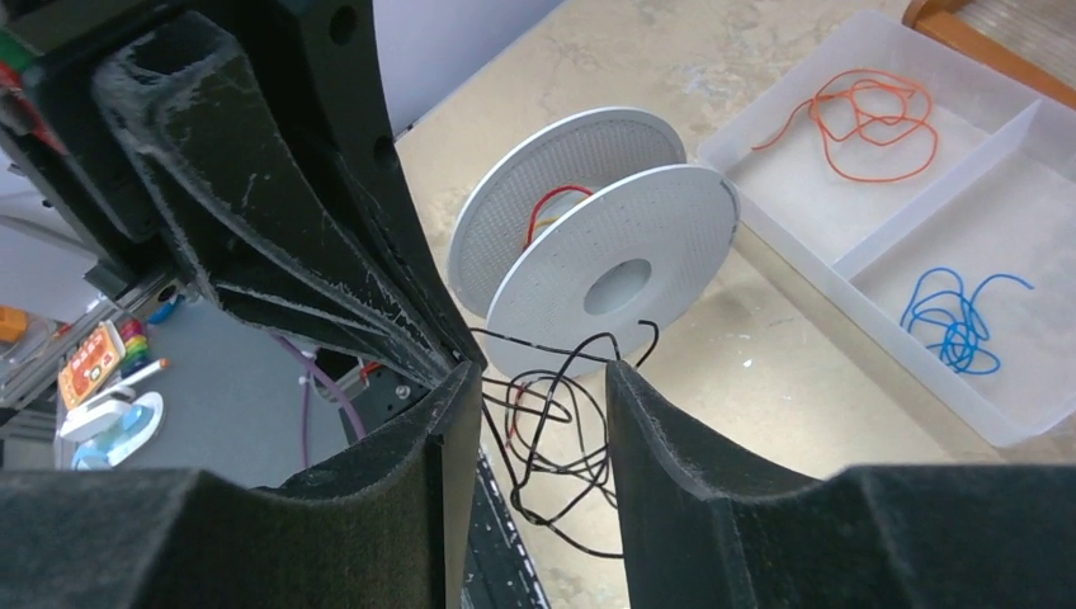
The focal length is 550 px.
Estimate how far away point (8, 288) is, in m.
0.85
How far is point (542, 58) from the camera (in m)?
0.64
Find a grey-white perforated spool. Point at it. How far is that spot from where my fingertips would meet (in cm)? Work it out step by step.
Where the fingertips would meet: at (542, 369), depth: about 15.0 cm
Grey-white perforated spool: at (622, 250), depth: about 34.5 cm
Forward = object depth - fingertip depth = 34.5 - 15.0 = 19.5 cm
Right of the fingertips: about 4.8 cm
Down from the fingertips: about -5.4 cm
Distance = sqrt(forward^2 + right^2 + down^2) = sqrt(19.5^2 + 4.8^2 + (-5.4)^2) = 20.8 cm
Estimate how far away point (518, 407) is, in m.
0.49
